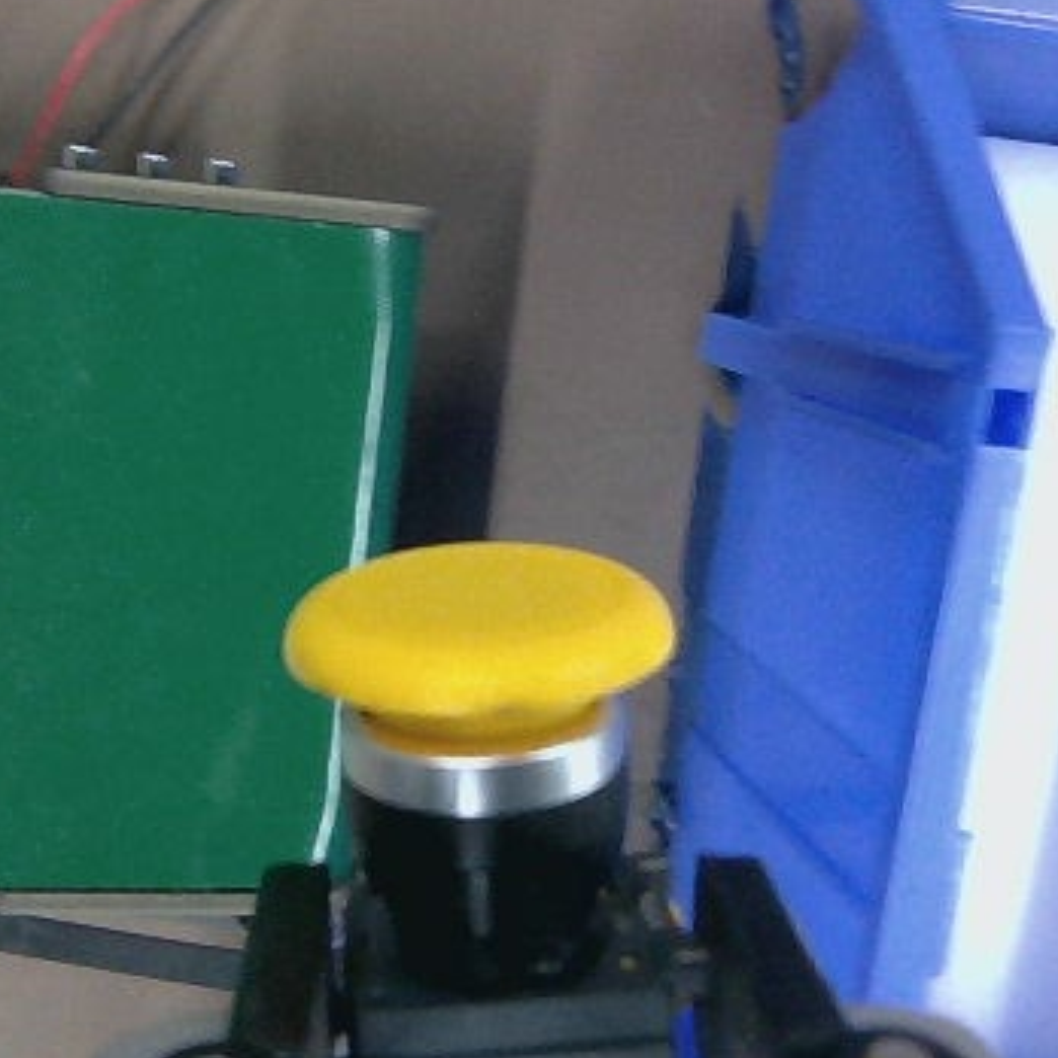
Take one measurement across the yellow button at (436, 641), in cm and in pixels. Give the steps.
Physical span ≈ 4.0 cm
Edges: (286, 637), (669, 649)
Span in pixels = √((669 − 286)² + (649 − 637)²) = 383 px
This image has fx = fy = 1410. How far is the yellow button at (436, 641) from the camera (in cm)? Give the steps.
Depth = focal length × physical span / span in pixels = 1410 × 4.0 / 383 = 14.7 cm
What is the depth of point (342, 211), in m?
0.297
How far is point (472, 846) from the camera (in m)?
0.136
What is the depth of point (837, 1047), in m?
0.116
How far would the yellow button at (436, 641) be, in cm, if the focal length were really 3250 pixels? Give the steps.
Depth = focal length × physical span / span in pixels = 3250 × 4.0 / 383 = 33.9 cm
